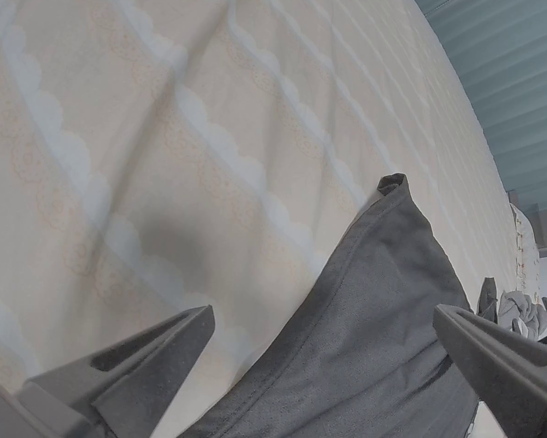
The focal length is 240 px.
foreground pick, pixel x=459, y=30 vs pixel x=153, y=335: Pixel x=153, y=335
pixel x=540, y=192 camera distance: 995 millimetres
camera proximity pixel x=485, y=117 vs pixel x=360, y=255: Pixel x=360, y=255
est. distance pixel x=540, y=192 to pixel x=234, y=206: 2019 millimetres
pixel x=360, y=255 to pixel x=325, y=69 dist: 179 millimetres
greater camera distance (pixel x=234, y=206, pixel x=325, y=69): Pixel x=325, y=69
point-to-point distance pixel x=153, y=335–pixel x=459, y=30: 1608 millimetres
